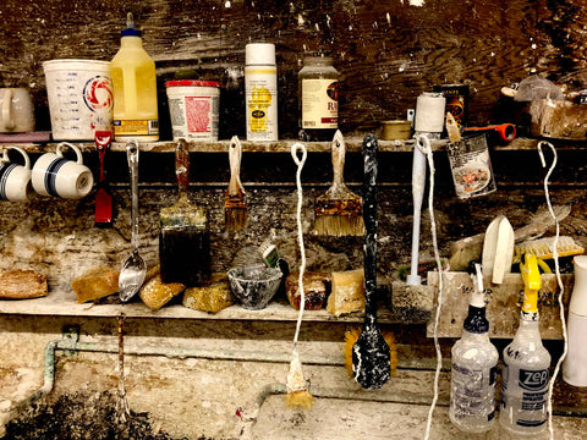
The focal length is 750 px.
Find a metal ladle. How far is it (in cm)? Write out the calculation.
Location: (135, 259)
Opposite edges: (130, 298), (133, 139)
Span in the image = √((133 − 130)² + (298 − 139)²) = 159 px
True span ≈ 29.8 cm
Distance from the camera = focal length × true span / span in the image = 750 × 29.8 / 159 = 140.6 cm
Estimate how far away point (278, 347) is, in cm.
150.0
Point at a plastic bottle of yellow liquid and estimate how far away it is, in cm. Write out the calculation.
Location: (133, 89)
Opposite edges: (129, 12), (138, 141)
Span in the image = √((138 − 129)² + (141 − 12)²) = 129 px
True span ≈ 23.3 cm
Distance from the camera = focal length × true span / span in the image = 750 × 23.3 / 129 = 135.5 cm
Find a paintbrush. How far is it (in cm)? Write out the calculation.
Location: (184, 232)
Opposite edges: (180, 139), (186, 285)
Span in the image = √((186 − 180)² + (285 − 139)²) = 146 px
True span ≈ 26.5 cm
Distance from the camera = focal length × true span / span in the image = 750 × 26.5 / 146 = 136.1 cm
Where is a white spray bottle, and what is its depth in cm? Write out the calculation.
Location: (473, 368)
Opposite edges: (471, 432), (477, 263)
Span in the image = √((477 − 471)² + (432 − 263)²) = 169 px
True span ≈ 29.2 cm
Distance from the camera = focal length × true span / span in the image = 750 × 29.2 / 169 = 129.6 cm
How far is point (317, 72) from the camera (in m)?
1.307
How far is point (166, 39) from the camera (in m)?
1.440
